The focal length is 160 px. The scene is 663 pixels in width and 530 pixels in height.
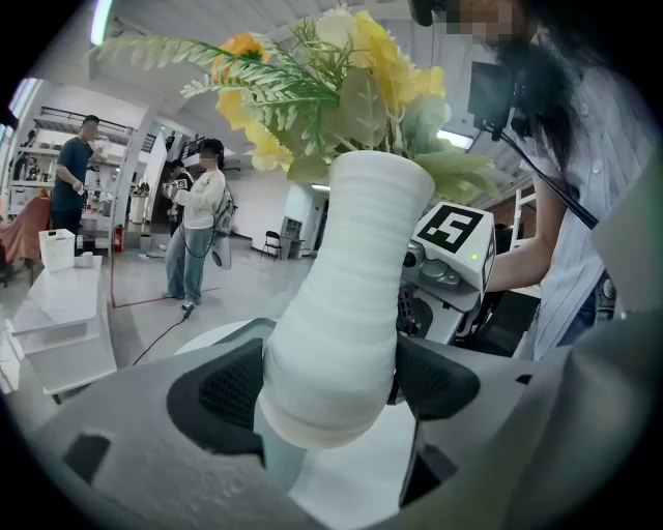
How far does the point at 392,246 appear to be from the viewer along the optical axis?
74 mm

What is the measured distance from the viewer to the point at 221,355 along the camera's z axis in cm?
5.2

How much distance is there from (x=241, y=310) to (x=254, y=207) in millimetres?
3847

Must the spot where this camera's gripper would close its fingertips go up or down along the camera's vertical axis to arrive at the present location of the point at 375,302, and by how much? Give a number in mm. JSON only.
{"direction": "up", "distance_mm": 34}

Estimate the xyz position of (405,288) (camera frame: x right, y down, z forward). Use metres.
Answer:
(0.075, 0.025, 0.149)

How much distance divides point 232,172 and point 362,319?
6.287 meters

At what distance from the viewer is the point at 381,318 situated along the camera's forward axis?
0.244 ft

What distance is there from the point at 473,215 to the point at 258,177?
5.448m

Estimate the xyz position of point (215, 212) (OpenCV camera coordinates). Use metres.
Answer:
(-0.991, -0.437, 1.127)

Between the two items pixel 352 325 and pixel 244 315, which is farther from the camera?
pixel 244 315

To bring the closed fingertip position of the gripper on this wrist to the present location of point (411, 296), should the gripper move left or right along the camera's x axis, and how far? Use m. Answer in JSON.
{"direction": "right", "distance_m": 0.071}

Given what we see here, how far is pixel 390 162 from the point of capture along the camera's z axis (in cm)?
6.4

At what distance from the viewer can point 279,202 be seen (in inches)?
166.36

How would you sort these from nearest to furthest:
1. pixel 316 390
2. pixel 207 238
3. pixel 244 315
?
pixel 316 390 → pixel 207 238 → pixel 244 315

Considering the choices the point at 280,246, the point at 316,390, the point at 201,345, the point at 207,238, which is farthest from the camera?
the point at 280,246

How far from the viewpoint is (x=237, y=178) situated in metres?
4.349

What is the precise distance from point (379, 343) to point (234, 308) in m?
1.900

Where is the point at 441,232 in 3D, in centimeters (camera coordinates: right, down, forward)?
(10.6, -3.0, 13.1)

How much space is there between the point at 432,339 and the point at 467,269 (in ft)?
0.202

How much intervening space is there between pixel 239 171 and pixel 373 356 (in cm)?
609.3

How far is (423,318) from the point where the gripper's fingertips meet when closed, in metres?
0.078

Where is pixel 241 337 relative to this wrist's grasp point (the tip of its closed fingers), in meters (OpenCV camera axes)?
(-0.222, 0.125, 0.213)

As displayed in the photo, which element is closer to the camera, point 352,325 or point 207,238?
point 352,325

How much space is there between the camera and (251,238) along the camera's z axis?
4.503 meters

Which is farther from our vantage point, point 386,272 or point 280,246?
point 280,246

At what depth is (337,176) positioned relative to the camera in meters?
0.078

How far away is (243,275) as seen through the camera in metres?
2.538
